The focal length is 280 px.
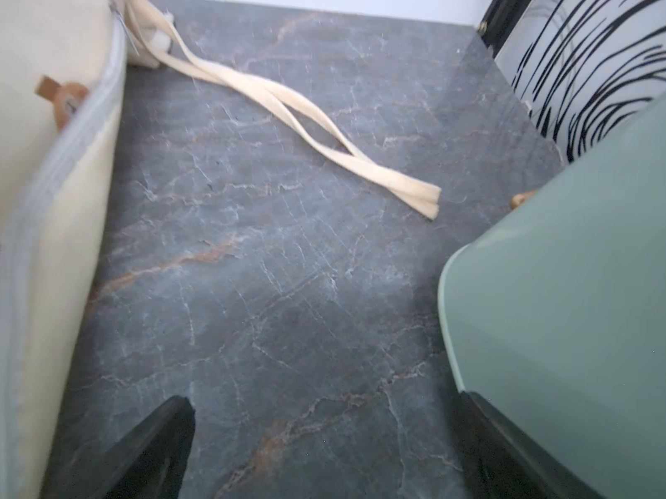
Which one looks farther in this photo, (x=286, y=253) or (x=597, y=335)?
(x=286, y=253)

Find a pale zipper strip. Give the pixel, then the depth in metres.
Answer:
[40,208], 0.116 metres

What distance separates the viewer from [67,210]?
0.415 feet

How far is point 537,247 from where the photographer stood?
0.10 metres

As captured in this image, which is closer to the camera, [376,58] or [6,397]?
[6,397]

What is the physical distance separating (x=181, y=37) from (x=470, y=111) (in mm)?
267

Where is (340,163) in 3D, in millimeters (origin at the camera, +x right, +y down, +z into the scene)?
(5, -59, 204)

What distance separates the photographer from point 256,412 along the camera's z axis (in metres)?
0.13

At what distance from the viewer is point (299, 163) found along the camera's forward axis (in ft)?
0.66

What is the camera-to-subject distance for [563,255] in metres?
0.09

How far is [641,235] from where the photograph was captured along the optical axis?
0.238 feet

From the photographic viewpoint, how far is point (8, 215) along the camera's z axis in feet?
0.34

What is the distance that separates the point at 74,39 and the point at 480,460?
0.24 meters

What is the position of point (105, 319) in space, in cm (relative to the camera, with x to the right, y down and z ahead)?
(-11.5, 3.3, 13.7)

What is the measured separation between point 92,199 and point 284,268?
4.03 inches

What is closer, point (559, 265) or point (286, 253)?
point (559, 265)

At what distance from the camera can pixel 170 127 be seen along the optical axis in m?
0.20

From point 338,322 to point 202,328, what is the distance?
0.235ft

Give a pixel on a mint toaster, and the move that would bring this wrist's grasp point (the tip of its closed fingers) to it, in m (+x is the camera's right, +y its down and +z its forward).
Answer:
[602, 302], offset (0.077, -0.037, -0.015)
